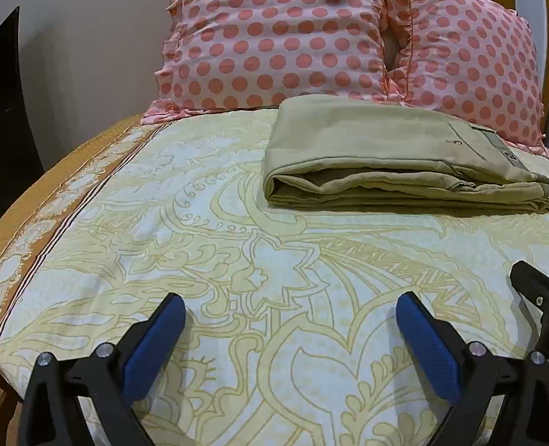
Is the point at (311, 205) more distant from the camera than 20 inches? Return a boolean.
false
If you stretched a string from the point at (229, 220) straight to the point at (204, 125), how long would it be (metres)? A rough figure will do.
0.25 metres
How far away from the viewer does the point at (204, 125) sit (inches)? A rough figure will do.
15 inches
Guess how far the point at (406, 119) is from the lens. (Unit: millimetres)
294 millimetres
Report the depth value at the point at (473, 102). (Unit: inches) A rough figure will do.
14 inches
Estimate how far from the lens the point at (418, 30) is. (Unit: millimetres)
352 millimetres
